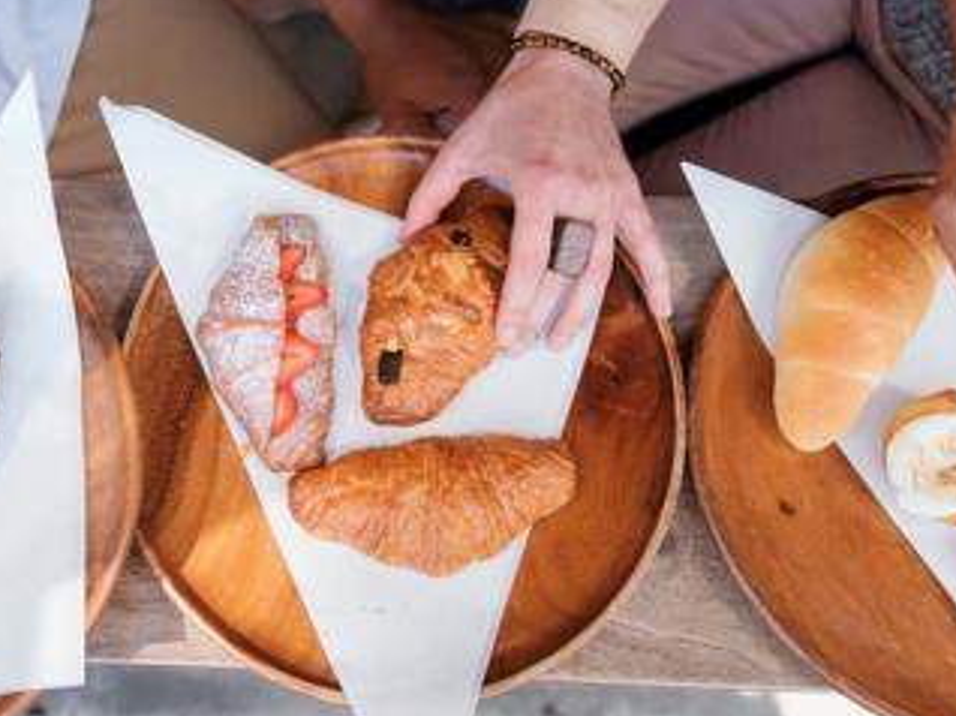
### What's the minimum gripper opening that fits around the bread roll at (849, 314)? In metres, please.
Looks like 0.068 metres.

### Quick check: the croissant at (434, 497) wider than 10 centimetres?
no

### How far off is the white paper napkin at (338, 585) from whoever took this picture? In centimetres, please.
I'd estimate 68.9 centimetres.

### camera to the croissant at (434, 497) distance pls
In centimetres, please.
Looks like 68.3 centimetres.

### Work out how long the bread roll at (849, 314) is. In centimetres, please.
Somewhere around 13.4 centimetres.

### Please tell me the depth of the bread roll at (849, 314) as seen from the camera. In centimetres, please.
That's 70.1 centimetres.

